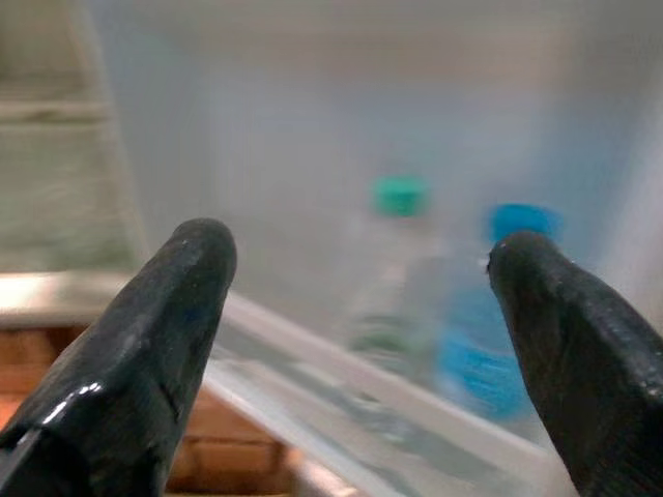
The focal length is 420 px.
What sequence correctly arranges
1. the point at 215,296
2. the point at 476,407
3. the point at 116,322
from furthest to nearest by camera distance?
the point at 476,407, the point at 215,296, the point at 116,322

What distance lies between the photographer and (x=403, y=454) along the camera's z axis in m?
0.275

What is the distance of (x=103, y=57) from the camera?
0.291 m

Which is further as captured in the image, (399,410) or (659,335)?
(399,410)

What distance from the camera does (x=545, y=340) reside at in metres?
0.076

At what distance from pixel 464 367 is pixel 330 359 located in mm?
88

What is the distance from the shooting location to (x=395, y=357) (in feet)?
0.930

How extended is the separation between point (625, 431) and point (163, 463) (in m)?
0.069

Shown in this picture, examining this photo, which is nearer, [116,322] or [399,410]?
[116,322]

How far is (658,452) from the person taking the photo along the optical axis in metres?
0.053

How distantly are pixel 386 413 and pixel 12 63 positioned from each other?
0.996 meters

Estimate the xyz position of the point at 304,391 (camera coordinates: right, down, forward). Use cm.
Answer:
(-2.2, 11.5, 32.6)

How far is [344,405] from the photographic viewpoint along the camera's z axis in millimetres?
301

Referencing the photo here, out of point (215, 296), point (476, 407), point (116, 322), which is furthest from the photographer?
point (476, 407)

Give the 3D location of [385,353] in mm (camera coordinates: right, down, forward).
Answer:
(38, 75, 289)

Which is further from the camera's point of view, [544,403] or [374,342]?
[374,342]

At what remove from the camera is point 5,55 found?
82.4cm

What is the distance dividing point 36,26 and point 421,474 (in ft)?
3.345

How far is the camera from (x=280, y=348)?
306mm

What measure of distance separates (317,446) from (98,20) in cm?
34.9

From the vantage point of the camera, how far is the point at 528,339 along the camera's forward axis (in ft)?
0.269

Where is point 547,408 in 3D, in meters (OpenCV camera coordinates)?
(0.040, 0.030, 0.076)

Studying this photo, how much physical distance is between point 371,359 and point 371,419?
4.0 cm
